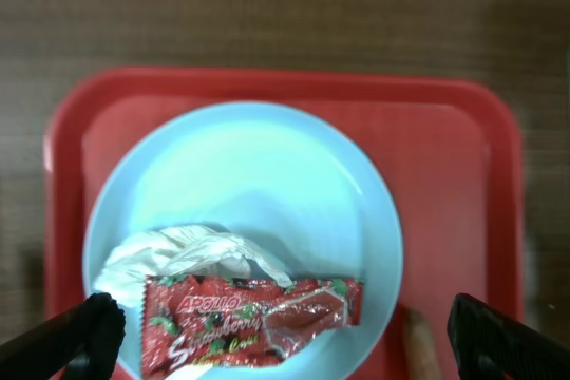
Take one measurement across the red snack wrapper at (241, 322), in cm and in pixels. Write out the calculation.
Actual size ≈ 12.8 cm
Edge pixels: (142, 328), (359, 316)
Size in the image = √((359 - 142)² + (328 - 316)²) = 217 px
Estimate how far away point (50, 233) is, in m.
0.191
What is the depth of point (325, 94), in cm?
22.3
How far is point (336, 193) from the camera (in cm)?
21.9
